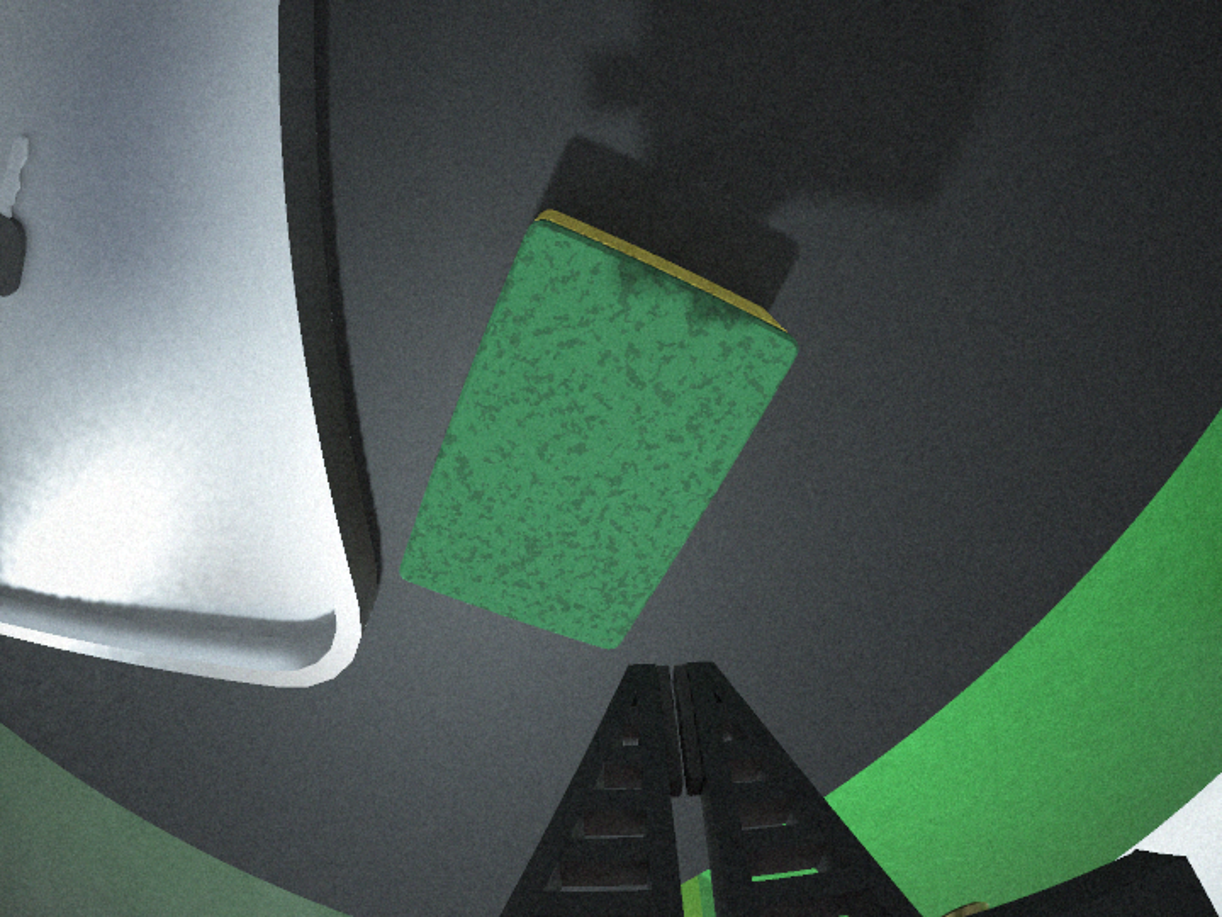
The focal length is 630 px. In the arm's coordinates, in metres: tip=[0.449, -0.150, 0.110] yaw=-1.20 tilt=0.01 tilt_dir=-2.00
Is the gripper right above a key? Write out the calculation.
Key: at (11, 225)
Going straight down, the gripper lands at: (641, 473)
Error right in the picture ≈ -0.199 m
Error up in the picture ≈ 0.078 m
Picture right, in the arm's axes = (cos(yaw), sin(yaw)) = (cos(-1.20), sin(-1.20)) = (0.362, -0.932)
Picture up, in the arm's axes = (-sin(yaw), cos(yaw)) = (0.932, 0.362)
Move = error right · picture right + error up · picture up = -0.199 · (0.362, -0.932) + 0.078 · (0.932, 0.362) = (0.001, 0.214) m
Target = tip + move = (0.449, -0.150) + (0.001, 0.214) = (0.450, 0.064) m
Distance to move = √(0.001² + 0.214²) = 0.214 m
Lined up (within 0.02 m)? 0.214 ≥ 0.02, so no
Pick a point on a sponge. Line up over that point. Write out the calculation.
Sponge: at (591, 432)
Going straight down, the gripper lands at: (641, 473)
Error right in the picture ≈ -0.012 m
Error up in the picture ≈ 0.010 m
Picture right, in the arm's axes = (cos(yaw), sin(yaw)) = (cos(-1.20), sin(-1.20)) = (0.362, -0.932)
Picture up, in the arm's axes = (-sin(yaw), cos(yaw)) = (0.932, 0.362)
Move = error right · picture right + error up · picture up = -0.012 · (0.362, -0.932) + 0.010 · (0.932, 0.362) = (0.005, 0.015) m
Target = tip + move = (0.449, -0.150) + (0.005, 0.015) = (0.454, -0.135) m
Distance to move = √(0.005² + 0.015²) = 0.016 m
Lined up before moving (within 0.02 m)? 0.016 < 0.02, so yes
